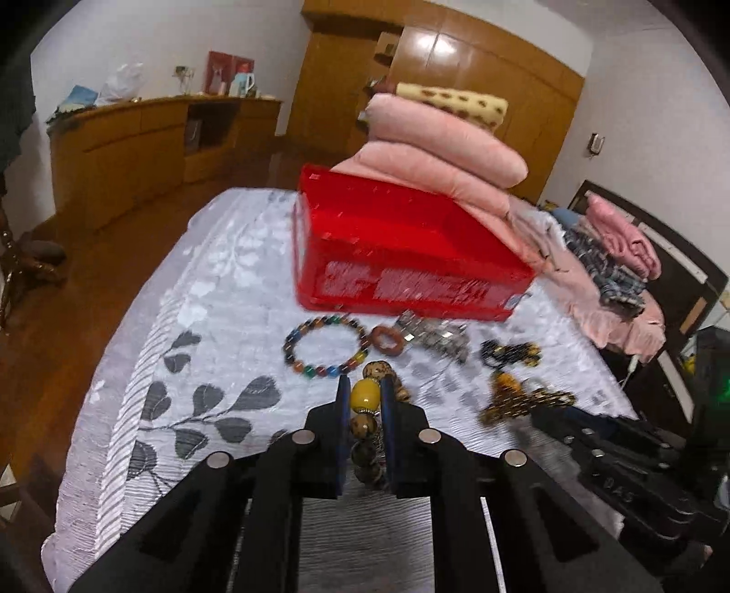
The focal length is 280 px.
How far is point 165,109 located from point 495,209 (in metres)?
1.749

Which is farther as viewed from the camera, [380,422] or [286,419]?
[286,419]

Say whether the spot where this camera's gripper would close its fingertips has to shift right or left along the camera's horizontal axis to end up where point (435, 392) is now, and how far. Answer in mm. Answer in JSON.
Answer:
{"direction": "right", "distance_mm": 52}

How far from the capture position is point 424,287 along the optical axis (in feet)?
0.780

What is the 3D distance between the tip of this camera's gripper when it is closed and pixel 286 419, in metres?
0.058

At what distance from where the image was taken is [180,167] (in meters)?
1.306

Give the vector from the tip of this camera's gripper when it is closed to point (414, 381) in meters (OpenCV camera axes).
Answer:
(0.037, 0.018, 0.072)

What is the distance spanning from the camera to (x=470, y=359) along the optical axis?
238 mm

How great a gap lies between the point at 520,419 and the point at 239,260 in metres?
0.296

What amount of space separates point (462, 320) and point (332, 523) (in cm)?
22.8

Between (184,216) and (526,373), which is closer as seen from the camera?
(526,373)

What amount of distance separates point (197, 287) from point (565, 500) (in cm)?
26.4

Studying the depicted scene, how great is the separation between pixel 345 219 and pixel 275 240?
0.133 m

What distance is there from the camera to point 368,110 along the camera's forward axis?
33.06 inches

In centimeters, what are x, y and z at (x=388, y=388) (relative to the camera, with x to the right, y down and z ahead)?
(0.9, 2.9, 10.2)

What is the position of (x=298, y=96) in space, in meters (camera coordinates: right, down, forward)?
(-0.922, -2.957, 2.953)

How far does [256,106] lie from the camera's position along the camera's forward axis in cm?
176.6

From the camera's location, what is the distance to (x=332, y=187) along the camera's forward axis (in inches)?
14.78

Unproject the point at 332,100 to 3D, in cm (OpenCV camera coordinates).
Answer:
(-42.8, -280.3, 294.2)

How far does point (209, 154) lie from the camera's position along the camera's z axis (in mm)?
1503

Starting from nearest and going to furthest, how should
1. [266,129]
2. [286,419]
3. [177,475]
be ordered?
[177,475]
[286,419]
[266,129]

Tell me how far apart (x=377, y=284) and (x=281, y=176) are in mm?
2225

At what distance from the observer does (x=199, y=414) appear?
0.134 m

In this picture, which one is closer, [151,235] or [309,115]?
[151,235]

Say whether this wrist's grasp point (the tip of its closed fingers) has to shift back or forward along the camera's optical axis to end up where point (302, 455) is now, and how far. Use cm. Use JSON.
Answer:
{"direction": "back", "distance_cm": 6.0}

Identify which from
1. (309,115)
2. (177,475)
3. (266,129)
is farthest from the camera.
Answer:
(309,115)

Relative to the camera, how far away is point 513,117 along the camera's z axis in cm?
239.6
